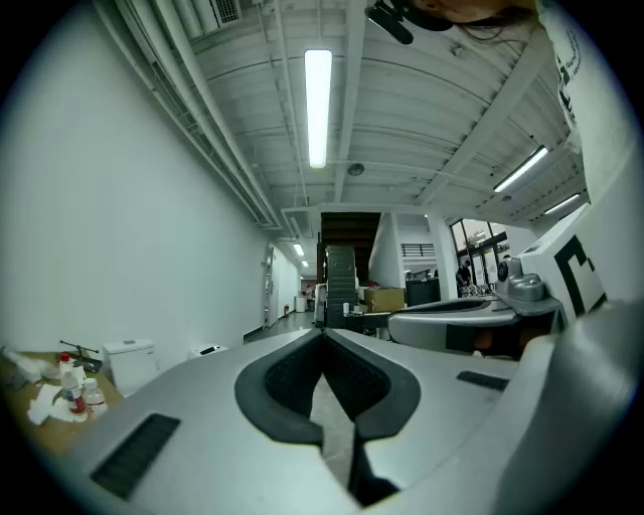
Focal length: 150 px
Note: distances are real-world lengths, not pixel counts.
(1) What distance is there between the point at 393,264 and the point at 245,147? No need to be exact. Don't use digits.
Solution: three hundred thirteen centimetres
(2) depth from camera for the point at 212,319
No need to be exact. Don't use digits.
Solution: one hundred fifty-nine centimetres
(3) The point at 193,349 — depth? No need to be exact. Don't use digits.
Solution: one hundred thirteen centimetres
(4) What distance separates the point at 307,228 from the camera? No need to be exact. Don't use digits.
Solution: three hundred ninety centimetres
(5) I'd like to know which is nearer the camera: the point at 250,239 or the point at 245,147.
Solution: the point at 245,147
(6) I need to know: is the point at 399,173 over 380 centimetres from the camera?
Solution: no
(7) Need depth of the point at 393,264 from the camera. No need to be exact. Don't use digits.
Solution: two hundred eighty-three centimetres
